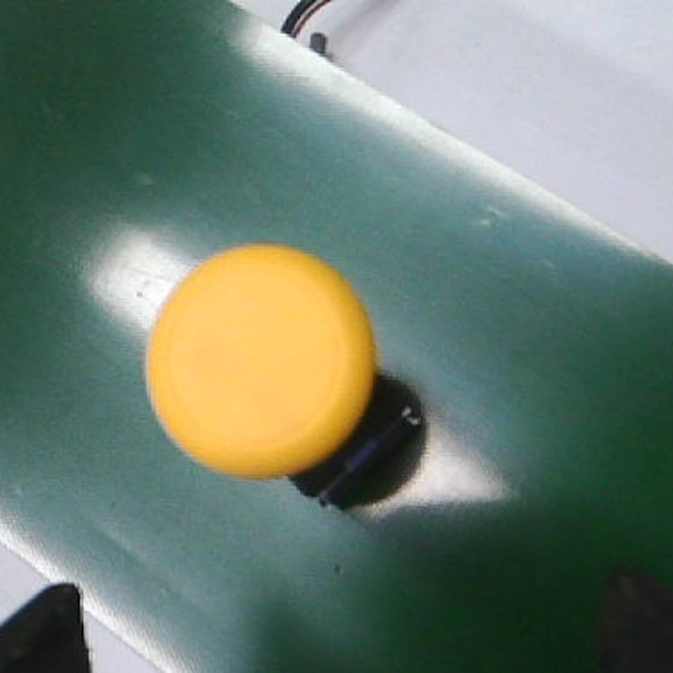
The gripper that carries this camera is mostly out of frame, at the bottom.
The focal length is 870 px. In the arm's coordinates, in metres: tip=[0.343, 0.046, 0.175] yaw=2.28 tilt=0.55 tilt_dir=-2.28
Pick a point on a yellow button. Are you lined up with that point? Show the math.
Yellow button: pixel (260, 350)
Spot straight below the gripper: (395, 612)
Offset right in the picture ≈ -0.015 m
Offset up in the picture ≈ 0.044 m
Picture right, in the arm's axes = (cos(yaw), sin(yaw)) = (cos(2.28), sin(2.28)) = (-0.651, 0.759)
Picture up, in the arm's axes = (-sin(yaw), cos(yaw)) = (-0.759, -0.651)
Move = offset right · picture right + offset up · picture up = -0.015 · (-0.651, 0.759) + 0.044 · (-0.759, -0.651) = (-0.024, -0.040) m
New position = tip + move = (0.343, 0.046) + (-0.024, -0.040) = (0.319, 0.006) m
Length of the move = √((-0.024)² + (-0.040)²) = 0.047 m
Lined up (within 0.02 m)? 0.047 ≥ 0.02, so no
